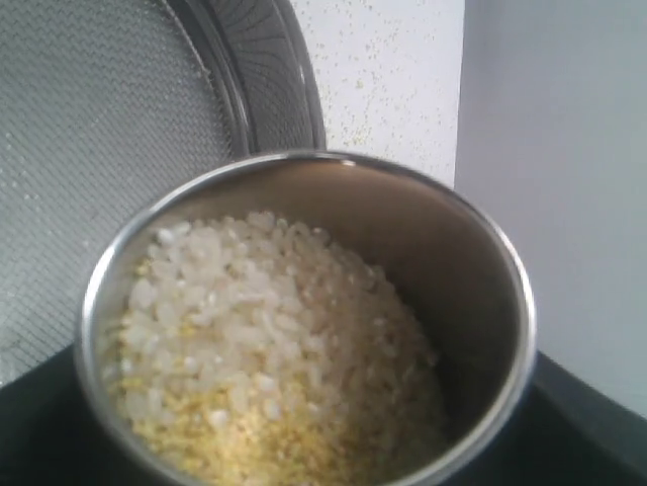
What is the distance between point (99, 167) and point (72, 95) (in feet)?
0.085

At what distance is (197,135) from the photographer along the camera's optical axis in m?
0.219

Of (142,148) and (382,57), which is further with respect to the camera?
(382,57)

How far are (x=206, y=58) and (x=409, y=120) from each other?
23.2cm

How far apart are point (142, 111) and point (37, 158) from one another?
0.147ft

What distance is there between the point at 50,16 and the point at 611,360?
0.712 metres

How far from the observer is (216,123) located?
226 mm

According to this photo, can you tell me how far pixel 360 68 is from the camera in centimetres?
35.2

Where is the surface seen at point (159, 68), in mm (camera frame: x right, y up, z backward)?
(-67, 63, -204)

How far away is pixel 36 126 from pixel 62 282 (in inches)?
2.09

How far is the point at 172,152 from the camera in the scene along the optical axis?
0.209 meters

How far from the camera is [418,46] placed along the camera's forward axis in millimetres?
434

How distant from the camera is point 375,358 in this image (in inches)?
3.91

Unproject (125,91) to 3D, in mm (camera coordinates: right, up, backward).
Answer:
(-76, 50, -192)

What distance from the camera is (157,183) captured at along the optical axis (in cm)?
20.3

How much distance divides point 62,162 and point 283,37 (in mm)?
97

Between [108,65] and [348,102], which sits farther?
[348,102]

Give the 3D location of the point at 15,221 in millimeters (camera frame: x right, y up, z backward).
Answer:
(-99, 0, -162)

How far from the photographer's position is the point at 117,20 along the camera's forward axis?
189mm

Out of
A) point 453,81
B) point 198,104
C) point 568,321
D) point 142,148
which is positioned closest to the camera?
point 142,148

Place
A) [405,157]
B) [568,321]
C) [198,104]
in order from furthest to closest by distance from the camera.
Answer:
1. [568,321]
2. [405,157]
3. [198,104]

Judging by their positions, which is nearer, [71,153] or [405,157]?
[71,153]

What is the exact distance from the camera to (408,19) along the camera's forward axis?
42.0 cm
